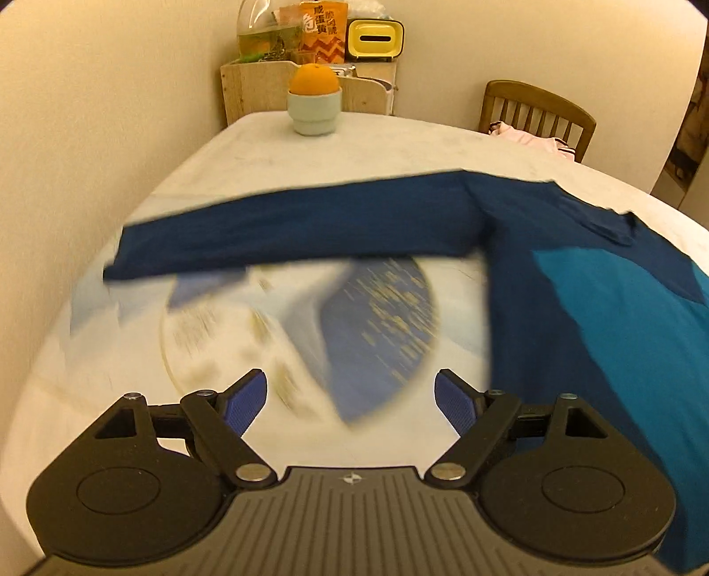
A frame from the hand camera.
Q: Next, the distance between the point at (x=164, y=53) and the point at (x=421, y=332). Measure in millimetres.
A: Straight line: 562 millimetres.
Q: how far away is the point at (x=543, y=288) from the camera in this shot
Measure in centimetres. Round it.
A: About 30 centimetres.
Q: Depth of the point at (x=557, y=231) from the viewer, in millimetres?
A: Roughly 361 millimetres.
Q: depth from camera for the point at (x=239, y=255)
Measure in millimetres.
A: The point at (x=239, y=255) sits about 316 millimetres away.
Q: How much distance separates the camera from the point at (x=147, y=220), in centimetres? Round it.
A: Maybe 36 centimetres.
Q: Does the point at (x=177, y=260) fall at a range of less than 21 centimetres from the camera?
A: No
